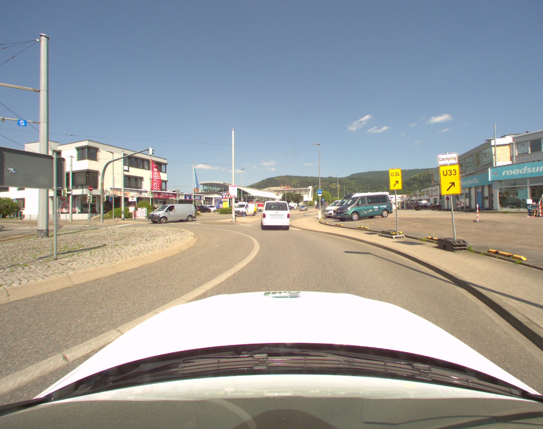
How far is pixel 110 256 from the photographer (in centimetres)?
617

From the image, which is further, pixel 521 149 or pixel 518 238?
pixel 521 149

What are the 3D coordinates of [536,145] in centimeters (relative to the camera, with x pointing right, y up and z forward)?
(4311, 1104, 3470)

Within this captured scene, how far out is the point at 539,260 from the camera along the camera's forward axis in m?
4.98

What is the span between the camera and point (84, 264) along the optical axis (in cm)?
534

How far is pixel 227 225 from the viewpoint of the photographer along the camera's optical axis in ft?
63.3

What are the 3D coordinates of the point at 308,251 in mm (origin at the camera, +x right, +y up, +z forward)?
(1269, -1227, 7583)

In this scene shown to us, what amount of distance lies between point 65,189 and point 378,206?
61.3 ft

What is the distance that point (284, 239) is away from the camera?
1037 cm

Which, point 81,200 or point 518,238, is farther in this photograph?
point 81,200

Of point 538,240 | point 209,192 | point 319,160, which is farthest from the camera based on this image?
point 209,192

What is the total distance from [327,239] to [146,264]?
7446 millimetres

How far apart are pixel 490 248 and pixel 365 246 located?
3551 mm

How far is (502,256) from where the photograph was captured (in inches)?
218

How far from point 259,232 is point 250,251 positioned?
600 cm

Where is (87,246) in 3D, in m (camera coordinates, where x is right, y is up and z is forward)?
(-6.26, -1.08, 7.95)

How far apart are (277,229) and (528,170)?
2387 cm

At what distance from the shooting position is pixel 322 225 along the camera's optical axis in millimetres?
17234

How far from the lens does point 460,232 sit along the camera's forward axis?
945 centimetres

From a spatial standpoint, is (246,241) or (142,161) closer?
(246,241)

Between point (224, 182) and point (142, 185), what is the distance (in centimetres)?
3688

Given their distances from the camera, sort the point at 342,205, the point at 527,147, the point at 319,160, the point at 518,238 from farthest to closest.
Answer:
the point at 527,147 > the point at 319,160 > the point at 342,205 > the point at 518,238

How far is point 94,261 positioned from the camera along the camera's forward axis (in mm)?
5658
